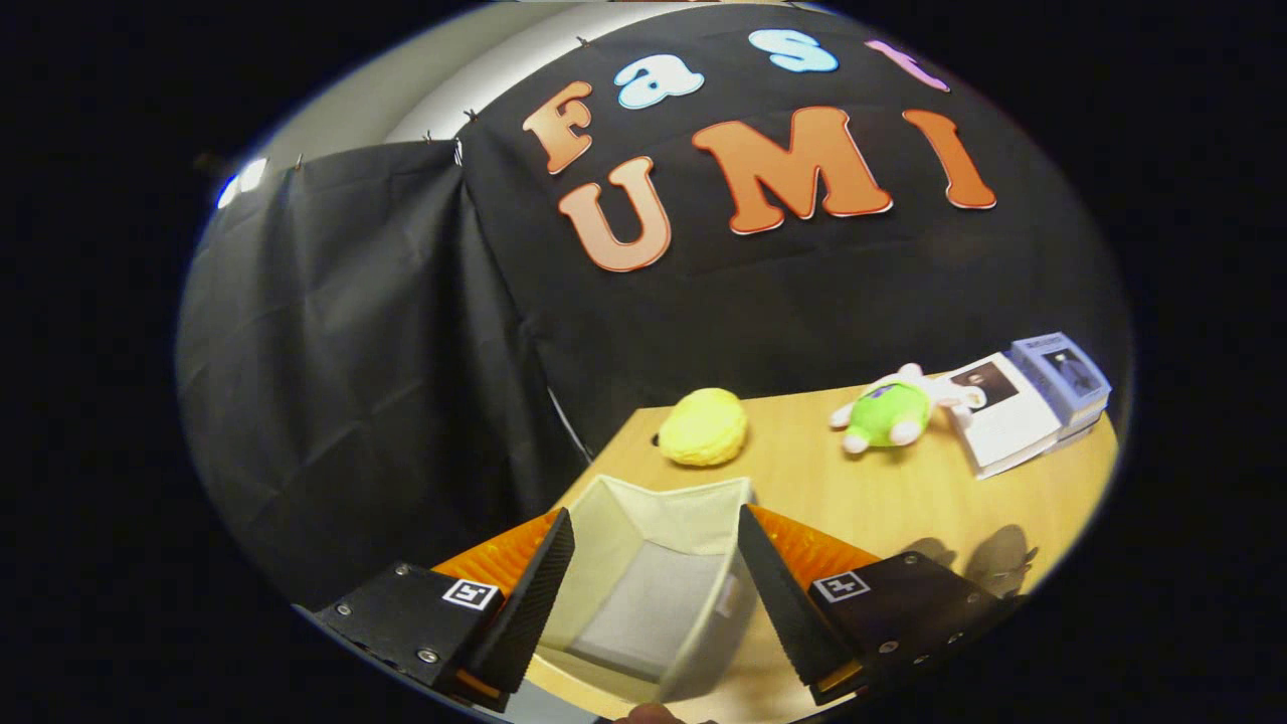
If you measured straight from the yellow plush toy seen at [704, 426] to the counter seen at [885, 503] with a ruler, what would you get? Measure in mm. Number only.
313

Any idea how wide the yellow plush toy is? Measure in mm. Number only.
151

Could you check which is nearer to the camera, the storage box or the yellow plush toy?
storage box

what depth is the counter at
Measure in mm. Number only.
318

